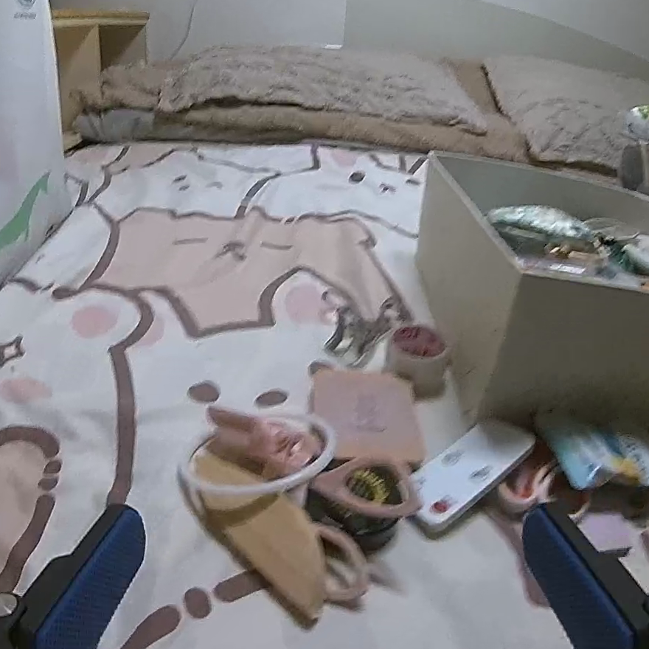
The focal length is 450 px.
> If this photo were flipped upside down, would the tape roll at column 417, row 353 appear below the white remote?
yes
> If pixels are streamed from the bottom row upward, does the tape roll arrive before the white remote?
no
